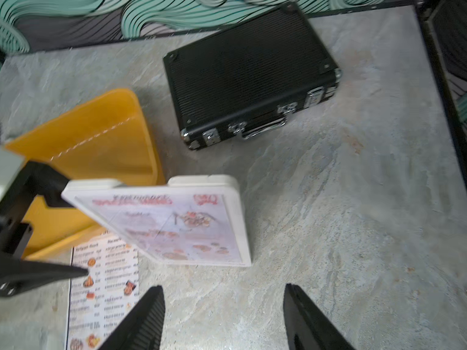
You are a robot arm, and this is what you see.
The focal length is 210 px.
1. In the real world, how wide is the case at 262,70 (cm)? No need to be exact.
29cm
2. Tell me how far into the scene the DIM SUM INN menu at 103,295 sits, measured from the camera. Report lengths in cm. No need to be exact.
36cm
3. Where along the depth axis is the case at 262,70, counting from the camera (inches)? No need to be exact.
15in
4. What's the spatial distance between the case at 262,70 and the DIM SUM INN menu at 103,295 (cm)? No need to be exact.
47cm
